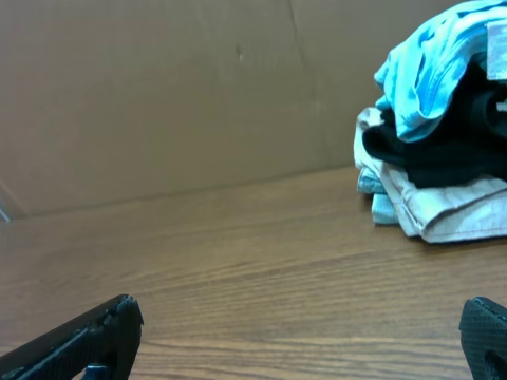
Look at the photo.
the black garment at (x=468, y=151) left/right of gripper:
Right.
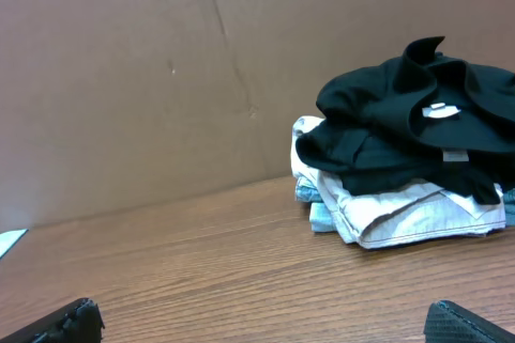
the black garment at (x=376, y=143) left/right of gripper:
Right.
